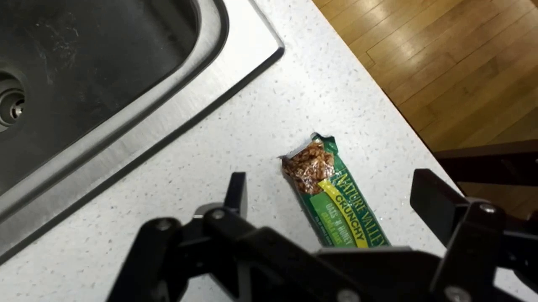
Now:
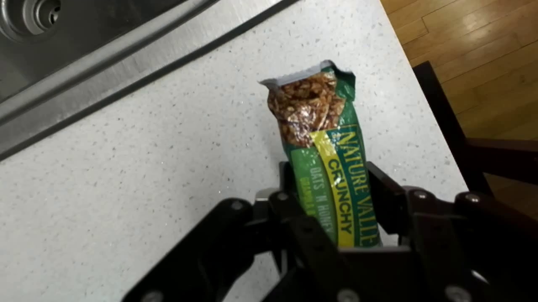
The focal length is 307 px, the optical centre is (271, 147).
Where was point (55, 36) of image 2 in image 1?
[21, 131]
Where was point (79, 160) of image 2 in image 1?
[72, 261]
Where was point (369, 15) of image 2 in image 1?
[344, 64]
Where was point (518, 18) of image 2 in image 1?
[447, 40]
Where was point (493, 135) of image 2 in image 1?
[455, 144]
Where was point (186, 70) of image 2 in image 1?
[178, 144]
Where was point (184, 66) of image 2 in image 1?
[175, 140]
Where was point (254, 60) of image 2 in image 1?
[245, 122]
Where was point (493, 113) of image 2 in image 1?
[449, 124]
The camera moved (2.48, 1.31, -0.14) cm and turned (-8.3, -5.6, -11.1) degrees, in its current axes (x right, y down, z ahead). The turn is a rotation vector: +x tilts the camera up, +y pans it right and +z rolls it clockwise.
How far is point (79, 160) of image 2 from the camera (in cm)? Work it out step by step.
Match in image 1: (72, 261)
Lens distortion: small
With the camera's turn undone = (72, 261) rotated by (8.3, 5.6, 11.1) degrees = (105, 174)
Shift in x = 105 - 79 = 26 px
Pixels from centre = 105 - 271 = -166 px
Depth = (focal length * move right - pixels from centre * move ahead) / shift = (307 * 2.48 - (-166) * (-0.14)) / 26 = (761.36 - 23.24) / 26 = 738.12 / 26 = 28.4 cm
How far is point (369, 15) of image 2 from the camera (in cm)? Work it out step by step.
Match in image 1: (344, 64)
Lens distortion: small
With the camera's turn undone = (344, 64) rotated by (8.3, 5.6, 11.1) degrees = (401, 31)
Shift in x = 401 - 369 = 32 px
Pixels from centre = 401 - 271 = 130 px
Depth = (focal length * move right - pixels from centre * move ahead) / shift = (307 * 2.48 - 130 * (-0.14)) / 32 = (761.36 - (-18.2)) / 32 = 779.56 / 32 = 24.4 cm
